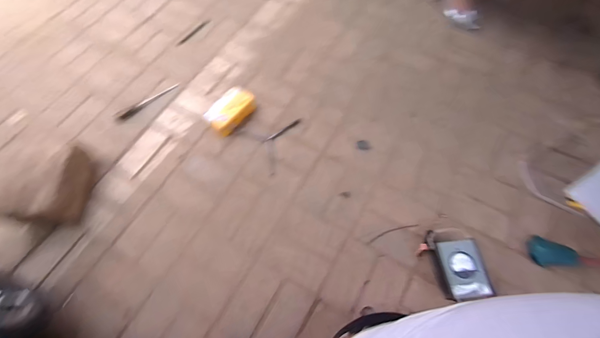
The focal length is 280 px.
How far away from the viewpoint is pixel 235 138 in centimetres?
93.6

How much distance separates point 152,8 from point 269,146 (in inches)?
34.19

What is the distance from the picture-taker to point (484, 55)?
1116 mm

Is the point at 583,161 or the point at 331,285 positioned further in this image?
the point at 583,161

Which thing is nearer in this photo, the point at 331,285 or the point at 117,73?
the point at 331,285

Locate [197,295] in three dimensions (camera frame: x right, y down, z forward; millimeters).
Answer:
(-281, 345, 762)

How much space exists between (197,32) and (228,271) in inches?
38.64

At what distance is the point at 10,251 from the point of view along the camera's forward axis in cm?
81.9

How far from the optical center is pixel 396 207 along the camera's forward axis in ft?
2.78

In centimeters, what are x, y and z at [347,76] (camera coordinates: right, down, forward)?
(18.8, -36.6, 110.8)

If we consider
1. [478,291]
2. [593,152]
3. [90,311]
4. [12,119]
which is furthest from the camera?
[12,119]

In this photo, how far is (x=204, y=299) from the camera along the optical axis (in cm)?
75.8

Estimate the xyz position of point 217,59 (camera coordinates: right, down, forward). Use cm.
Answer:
(-33.5, -44.6, 113.2)

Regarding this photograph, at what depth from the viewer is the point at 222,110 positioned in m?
0.94

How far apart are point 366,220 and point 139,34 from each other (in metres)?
1.19

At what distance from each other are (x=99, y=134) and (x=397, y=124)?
0.99m

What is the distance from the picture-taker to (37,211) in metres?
0.75

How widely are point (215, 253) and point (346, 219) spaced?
396 mm

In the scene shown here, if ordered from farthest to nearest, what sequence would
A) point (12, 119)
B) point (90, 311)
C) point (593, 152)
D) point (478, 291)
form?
point (12, 119) → point (593, 152) → point (90, 311) → point (478, 291)

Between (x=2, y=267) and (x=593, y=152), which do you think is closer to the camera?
(x=2, y=267)

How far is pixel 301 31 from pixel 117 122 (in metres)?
0.78

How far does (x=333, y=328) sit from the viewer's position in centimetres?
73.4

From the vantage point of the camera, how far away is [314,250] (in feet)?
2.66
